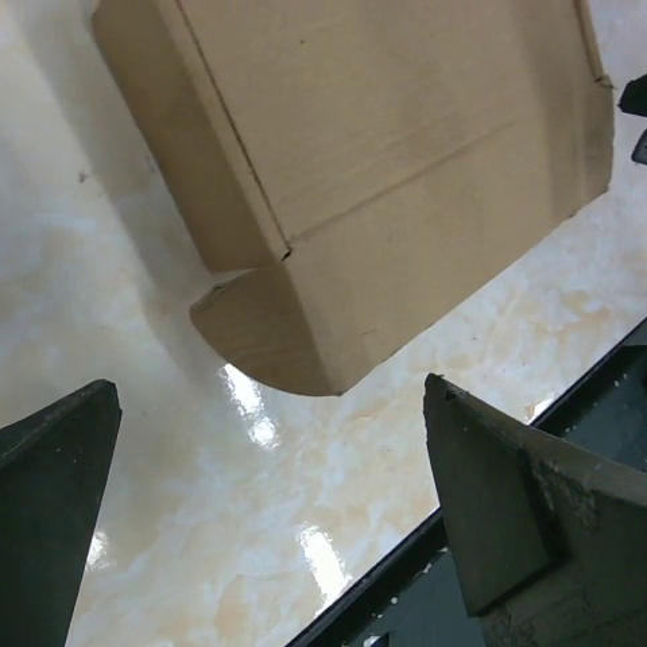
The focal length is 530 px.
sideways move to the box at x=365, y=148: 3.0cm right
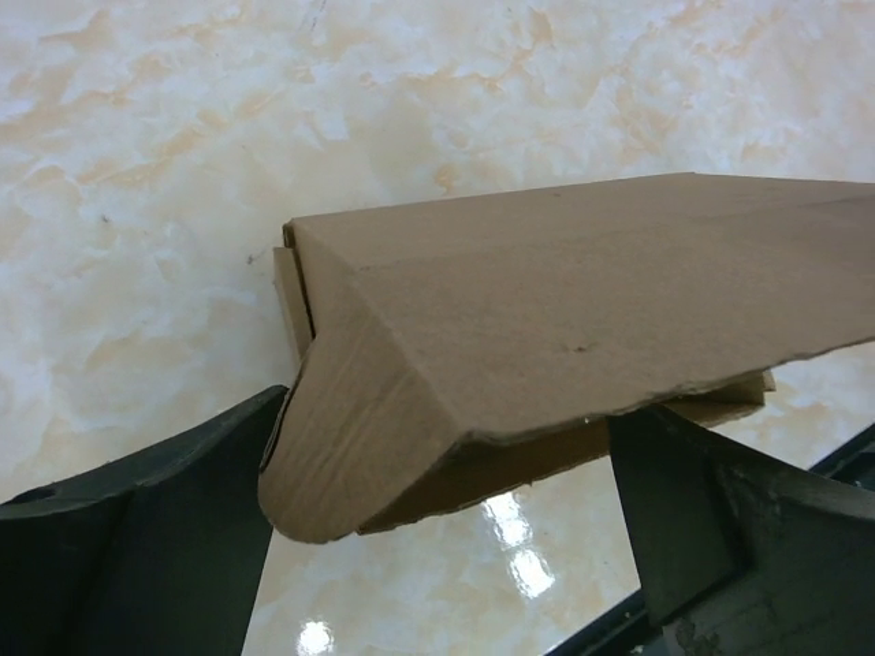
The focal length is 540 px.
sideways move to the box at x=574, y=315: 2.1cm right
